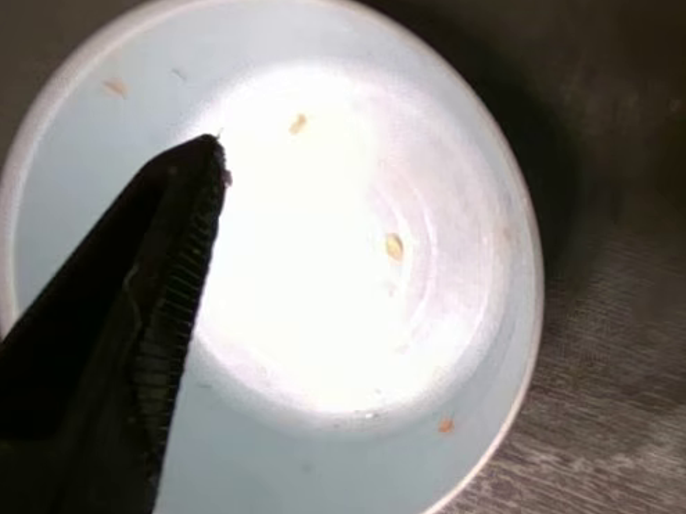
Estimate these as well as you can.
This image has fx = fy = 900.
Estimate how far from the lens the tray @ column 654, row 475 is. Answer: 0.214m
Please report the distance between the lens and the dish @ column 266, row 270. Answer: 0.243m
please estimate depth for the spot at column 617, row 148 Answer: 0.210m
Work out how far the scraps @ column 395, row 245 is from the camera's viewpoint. Answer: 0.230m
Tell me how far into the scene the spot at column 658, row 202 sits, measured from the camera. Answer: 0.209m
how far away is the spot at column 441, row 184 from the camera in this shot Answer: 0.224m
